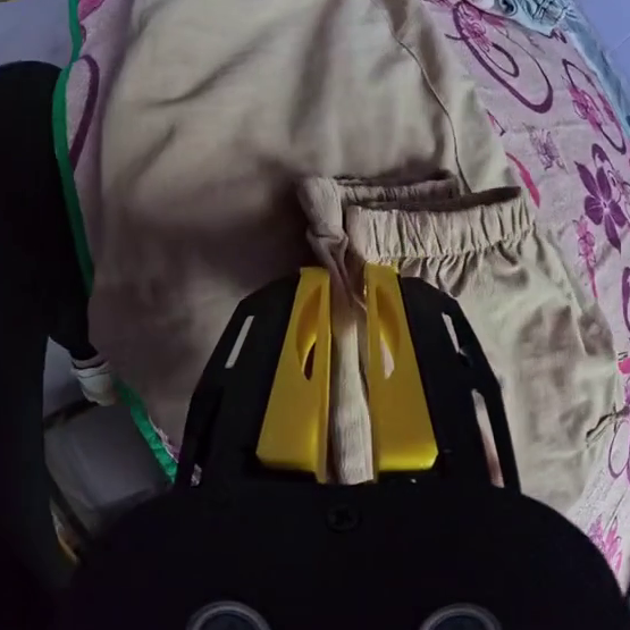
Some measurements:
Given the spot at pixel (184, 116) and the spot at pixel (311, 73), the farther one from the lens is the spot at pixel (311, 73).
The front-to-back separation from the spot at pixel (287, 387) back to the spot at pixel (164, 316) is 0.077 metres.
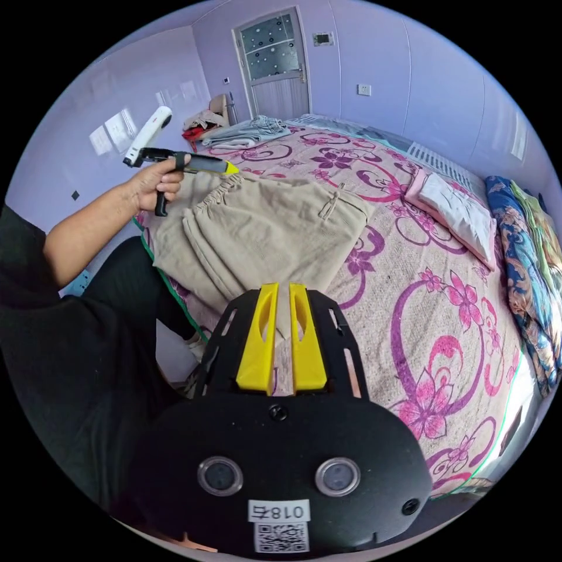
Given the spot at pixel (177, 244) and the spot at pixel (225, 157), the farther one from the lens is the spot at pixel (225, 157).
